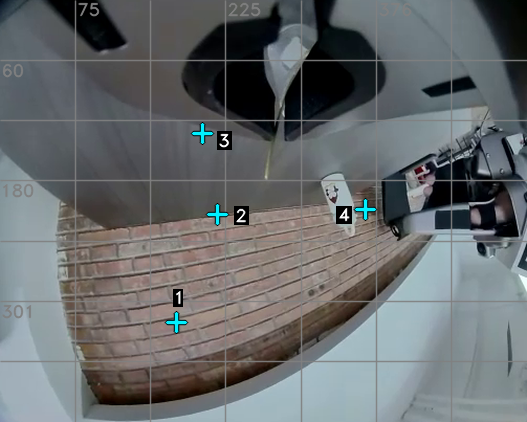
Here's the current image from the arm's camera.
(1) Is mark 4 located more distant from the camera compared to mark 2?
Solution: Yes
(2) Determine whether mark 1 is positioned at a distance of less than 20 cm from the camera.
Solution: No
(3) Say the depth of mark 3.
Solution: 24.4 cm
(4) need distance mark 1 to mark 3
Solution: 60.0 cm
